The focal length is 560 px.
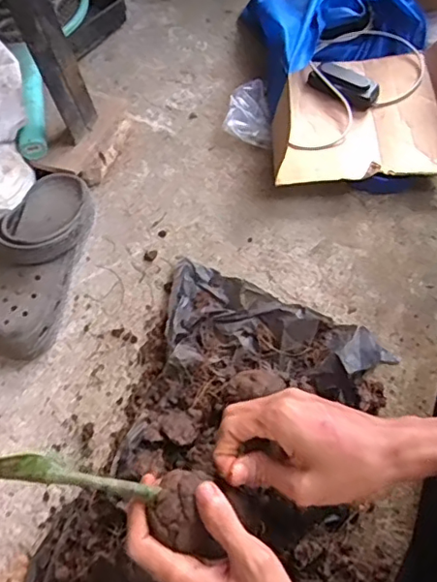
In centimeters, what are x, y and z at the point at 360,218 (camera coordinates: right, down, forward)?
(19.1, -9.7, 73.2)

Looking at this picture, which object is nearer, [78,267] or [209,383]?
[209,383]

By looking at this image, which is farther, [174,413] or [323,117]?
[323,117]

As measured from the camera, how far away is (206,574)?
0.38m

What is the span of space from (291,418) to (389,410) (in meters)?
0.28

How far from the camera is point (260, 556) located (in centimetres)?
37.3

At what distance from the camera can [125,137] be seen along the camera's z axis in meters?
0.82

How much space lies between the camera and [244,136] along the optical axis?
0.81 m

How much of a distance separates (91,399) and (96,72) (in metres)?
0.54

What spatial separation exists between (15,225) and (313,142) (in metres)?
0.41

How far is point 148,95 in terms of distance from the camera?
2.869ft

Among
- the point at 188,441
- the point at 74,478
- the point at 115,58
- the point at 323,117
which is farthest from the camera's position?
the point at 115,58

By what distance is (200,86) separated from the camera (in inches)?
34.45

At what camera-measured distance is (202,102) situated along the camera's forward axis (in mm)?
857

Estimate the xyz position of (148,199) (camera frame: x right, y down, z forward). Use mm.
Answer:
(-97, -128, 782)

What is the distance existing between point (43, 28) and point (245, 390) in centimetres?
46.3

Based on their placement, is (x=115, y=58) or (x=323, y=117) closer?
(x=323, y=117)

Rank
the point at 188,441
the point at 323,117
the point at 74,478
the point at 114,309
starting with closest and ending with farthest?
the point at 74,478 < the point at 188,441 < the point at 114,309 < the point at 323,117

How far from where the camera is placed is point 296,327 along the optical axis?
676 millimetres

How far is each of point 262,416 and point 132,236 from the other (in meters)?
0.42

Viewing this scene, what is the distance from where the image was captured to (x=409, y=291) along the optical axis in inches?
27.13

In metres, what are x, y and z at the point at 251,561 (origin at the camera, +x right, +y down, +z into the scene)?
(0.022, 0.161, 0.371)

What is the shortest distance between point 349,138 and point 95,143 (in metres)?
0.36
